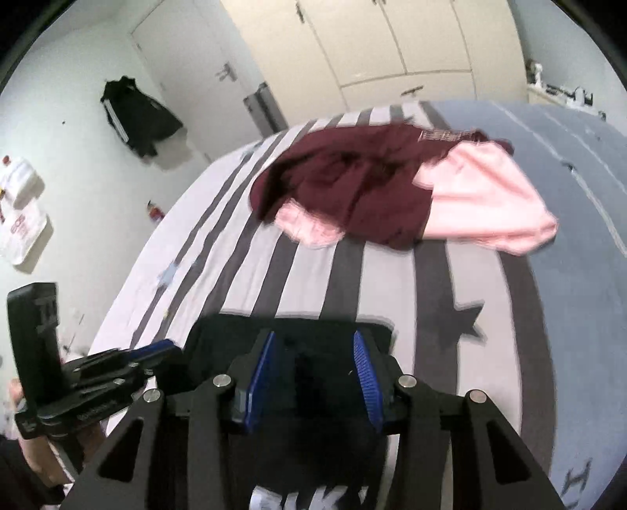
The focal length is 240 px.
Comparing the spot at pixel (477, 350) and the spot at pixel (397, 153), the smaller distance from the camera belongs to the spot at pixel (477, 350).
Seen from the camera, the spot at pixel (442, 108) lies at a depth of 0.526 m.
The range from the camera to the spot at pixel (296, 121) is 1.304 m.
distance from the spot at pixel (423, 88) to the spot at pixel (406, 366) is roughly 1.447 m
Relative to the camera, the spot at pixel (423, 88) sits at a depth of 0.952 m.
